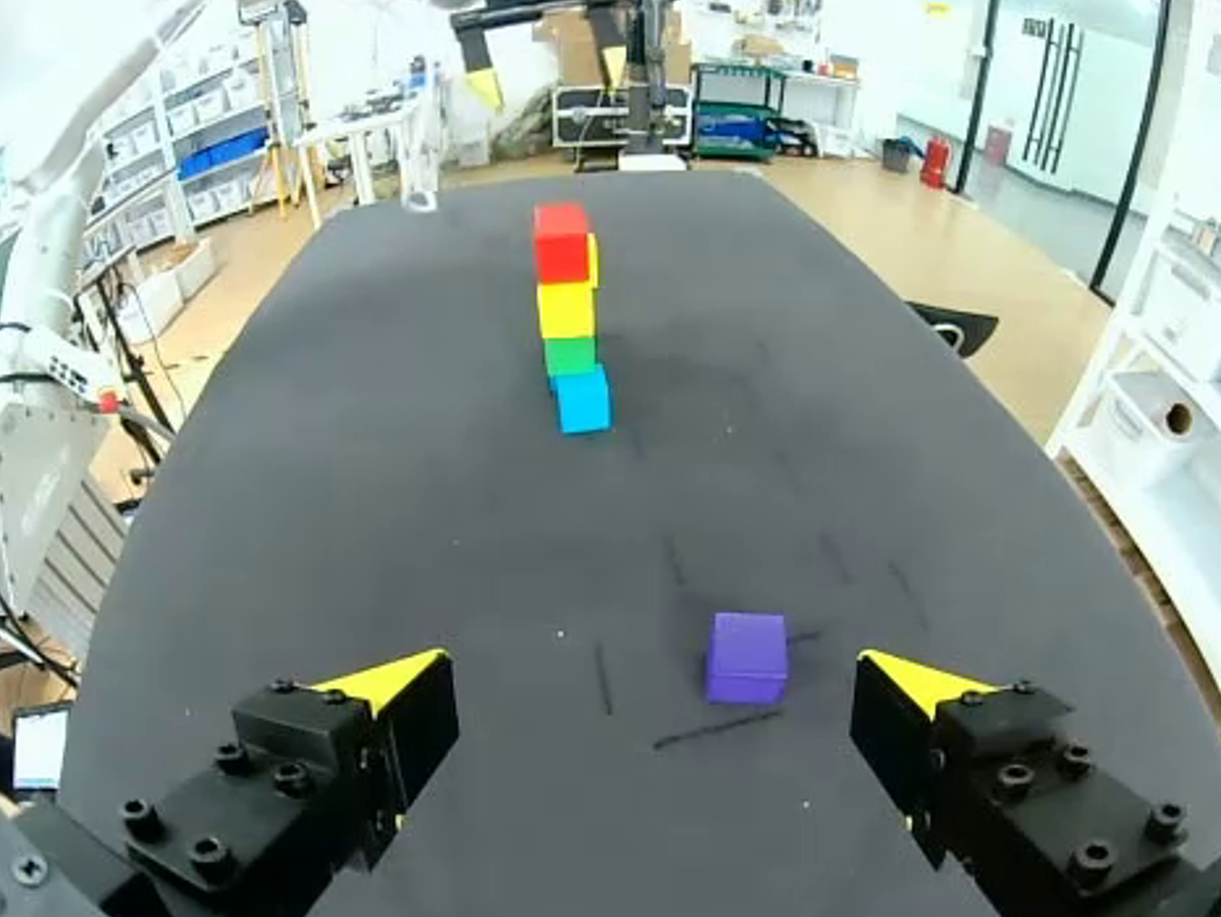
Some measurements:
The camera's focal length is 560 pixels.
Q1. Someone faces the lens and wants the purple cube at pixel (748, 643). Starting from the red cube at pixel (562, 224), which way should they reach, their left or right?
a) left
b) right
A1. a

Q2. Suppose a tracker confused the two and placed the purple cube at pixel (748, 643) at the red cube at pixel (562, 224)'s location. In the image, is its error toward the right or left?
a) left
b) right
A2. a

